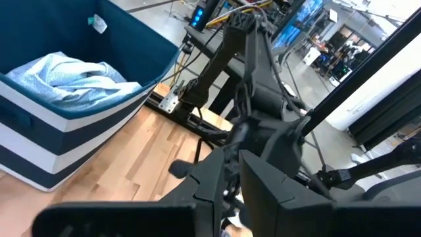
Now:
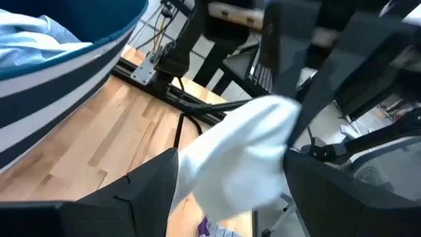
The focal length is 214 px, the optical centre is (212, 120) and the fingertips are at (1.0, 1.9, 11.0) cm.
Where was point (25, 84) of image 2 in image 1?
[99, 117]
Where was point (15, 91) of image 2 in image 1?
[91, 123]
